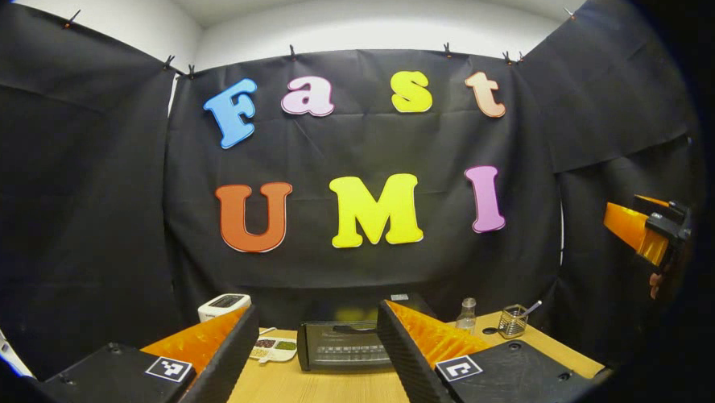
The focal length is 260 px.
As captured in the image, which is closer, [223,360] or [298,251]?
[223,360]

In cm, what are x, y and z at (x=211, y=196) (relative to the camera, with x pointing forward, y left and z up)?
(88.4, 56.5, 2.1)

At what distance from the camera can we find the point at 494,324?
27.60 inches

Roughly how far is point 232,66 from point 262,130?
47.4 cm

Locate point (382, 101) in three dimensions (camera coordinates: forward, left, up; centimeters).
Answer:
(99.4, -11.6, 46.5)

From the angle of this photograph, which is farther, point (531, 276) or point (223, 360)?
point (531, 276)

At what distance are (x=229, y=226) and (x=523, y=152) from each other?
1.238 m

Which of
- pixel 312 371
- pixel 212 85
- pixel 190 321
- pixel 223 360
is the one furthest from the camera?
pixel 212 85

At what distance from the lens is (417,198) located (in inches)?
36.86

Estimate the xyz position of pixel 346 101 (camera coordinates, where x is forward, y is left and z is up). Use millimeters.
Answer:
(997, 35, 473)

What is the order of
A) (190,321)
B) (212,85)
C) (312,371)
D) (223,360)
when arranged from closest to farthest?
1. (223,360)
2. (312,371)
3. (190,321)
4. (212,85)

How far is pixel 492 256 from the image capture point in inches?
34.60

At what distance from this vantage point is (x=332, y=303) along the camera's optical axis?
0.845 meters

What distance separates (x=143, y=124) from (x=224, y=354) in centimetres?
109.1

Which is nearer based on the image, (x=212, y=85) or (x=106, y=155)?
(x=106, y=155)

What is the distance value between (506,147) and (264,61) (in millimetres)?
1174

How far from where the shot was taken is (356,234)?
35.67 inches

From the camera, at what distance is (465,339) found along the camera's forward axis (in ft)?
0.306

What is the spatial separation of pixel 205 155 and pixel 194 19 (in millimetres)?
2096

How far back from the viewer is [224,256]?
0.859 meters

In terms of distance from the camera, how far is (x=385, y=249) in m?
0.900

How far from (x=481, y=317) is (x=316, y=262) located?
0.669m

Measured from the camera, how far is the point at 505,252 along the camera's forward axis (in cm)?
87.6
